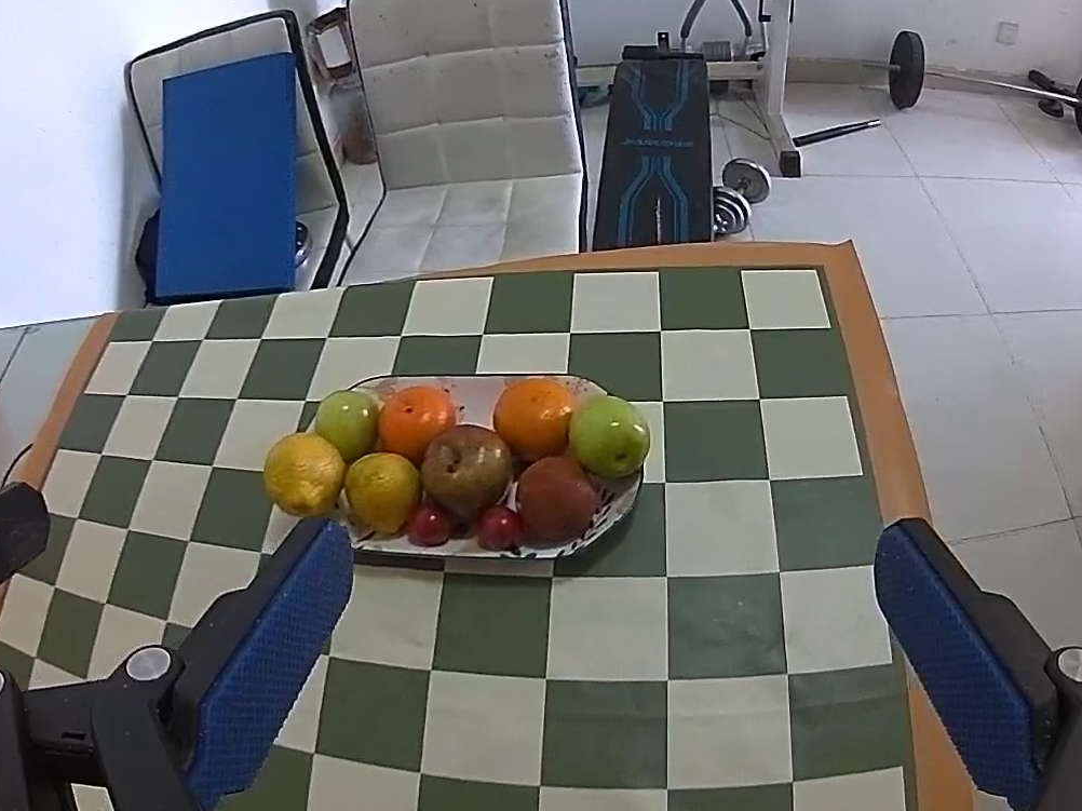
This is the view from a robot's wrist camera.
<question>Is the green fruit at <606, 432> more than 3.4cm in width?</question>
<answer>Yes</answer>
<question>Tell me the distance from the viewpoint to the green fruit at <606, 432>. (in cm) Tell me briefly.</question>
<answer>The depth is 44.8cm.</answer>
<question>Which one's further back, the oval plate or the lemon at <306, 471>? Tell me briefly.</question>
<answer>It would be the oval plate.</answer>
